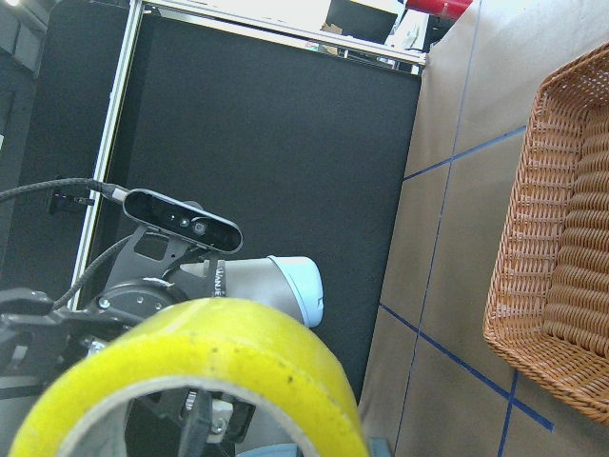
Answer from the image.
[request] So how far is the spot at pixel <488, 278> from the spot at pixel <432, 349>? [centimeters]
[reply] around 24.7 cm
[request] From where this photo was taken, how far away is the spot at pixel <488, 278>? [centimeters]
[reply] around 72.0 cm
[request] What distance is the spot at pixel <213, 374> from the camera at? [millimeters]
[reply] around 93 mm
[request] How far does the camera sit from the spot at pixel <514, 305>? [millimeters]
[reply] around 552 mm
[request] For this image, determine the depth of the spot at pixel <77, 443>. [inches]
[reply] around 3.7 in
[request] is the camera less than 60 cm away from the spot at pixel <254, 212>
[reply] no
